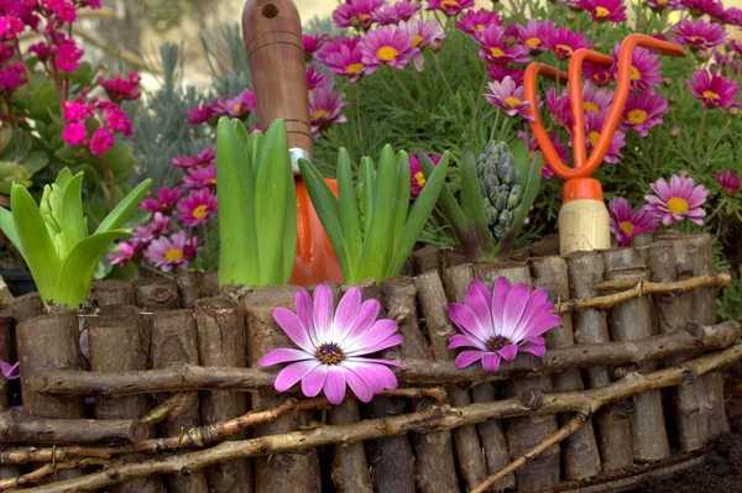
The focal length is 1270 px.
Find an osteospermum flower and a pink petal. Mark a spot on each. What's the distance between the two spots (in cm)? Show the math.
Osteospermum flower: at (334, 346), depth ≈ 60.7 cm
Pink petal: at (283, 356), depth ≈ 59.0 cm
Gap in the image plane ≈ 2.3 cm
Depth gap = 60.7 − 59.0 = 1.7 cm
Straight-line distance = √(gap in the image plane² + depth gap²) = √(2.3² + 1.7²) = 2.9 cm
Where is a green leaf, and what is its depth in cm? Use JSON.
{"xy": [35, 242], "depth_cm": 64.0}
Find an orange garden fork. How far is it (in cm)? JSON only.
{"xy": [578, 178], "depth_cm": 74.4}
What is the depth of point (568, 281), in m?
0.67
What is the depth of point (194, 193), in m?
0.91
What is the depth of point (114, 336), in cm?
59.1
